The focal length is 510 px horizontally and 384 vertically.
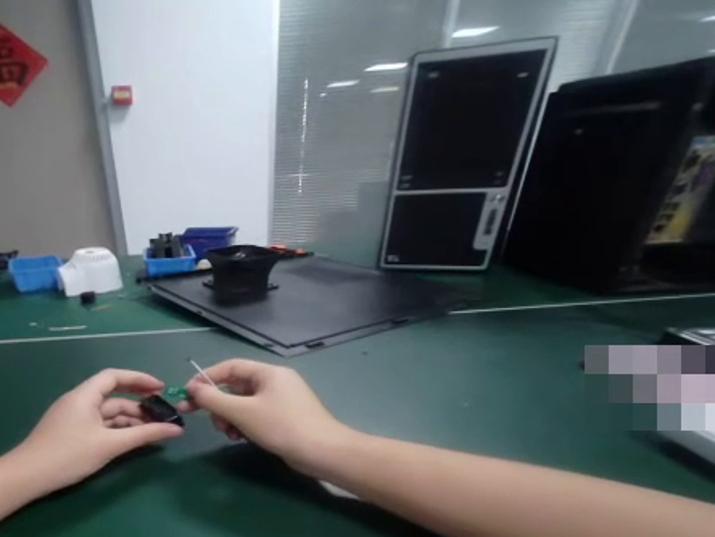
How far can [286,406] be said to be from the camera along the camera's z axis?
1.042 ft

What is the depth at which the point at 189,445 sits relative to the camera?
13.60 inches

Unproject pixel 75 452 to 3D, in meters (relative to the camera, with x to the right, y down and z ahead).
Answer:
(-0.168, 0.148, 0.263)

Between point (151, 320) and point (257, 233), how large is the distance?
2.313 m

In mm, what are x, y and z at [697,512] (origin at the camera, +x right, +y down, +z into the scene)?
(138, 137, 249)

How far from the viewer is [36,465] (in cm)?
23.8

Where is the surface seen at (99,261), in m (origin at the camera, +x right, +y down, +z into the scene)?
(-0.436, -0.034, 0.836)

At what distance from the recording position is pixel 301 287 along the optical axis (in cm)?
85.8

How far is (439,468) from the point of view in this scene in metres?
0.276

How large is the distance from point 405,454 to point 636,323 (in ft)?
1.841

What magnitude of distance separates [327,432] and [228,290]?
19.57 inches

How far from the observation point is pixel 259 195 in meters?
2.893

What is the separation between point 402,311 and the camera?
0.770 meters

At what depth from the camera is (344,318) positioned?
72.3 centimetres

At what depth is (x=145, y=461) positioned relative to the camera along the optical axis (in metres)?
0.314
